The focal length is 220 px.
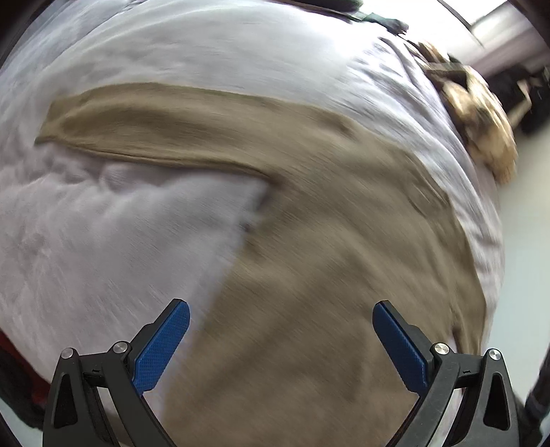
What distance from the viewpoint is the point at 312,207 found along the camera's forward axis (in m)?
0.269

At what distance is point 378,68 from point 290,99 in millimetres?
316

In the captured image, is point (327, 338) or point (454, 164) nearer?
point (327, 338)

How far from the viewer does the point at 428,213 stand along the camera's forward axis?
1.046ft

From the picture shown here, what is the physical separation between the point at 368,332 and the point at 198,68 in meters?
0.454

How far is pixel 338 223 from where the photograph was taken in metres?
0.269

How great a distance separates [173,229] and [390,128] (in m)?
0.387

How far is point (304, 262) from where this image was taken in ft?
0.813

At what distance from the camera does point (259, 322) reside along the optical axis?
0.714 feet

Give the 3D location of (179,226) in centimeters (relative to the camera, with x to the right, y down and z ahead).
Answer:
(-10.1, 0.2, 21.8)

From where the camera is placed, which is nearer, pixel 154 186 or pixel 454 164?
pixel 154 186

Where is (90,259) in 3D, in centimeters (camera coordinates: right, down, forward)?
(-20.3, 3.6, 17.8)

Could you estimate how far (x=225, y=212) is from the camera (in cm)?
23.9

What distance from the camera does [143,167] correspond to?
0.220 meters

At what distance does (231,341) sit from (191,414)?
10.4cm

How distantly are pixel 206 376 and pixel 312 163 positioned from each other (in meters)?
0.286

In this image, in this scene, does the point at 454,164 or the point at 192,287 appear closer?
the point at 192,287

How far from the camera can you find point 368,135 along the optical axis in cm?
32.4

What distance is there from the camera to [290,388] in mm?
200

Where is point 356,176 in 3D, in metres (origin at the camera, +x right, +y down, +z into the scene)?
(0.116, -0.069, 0.296)
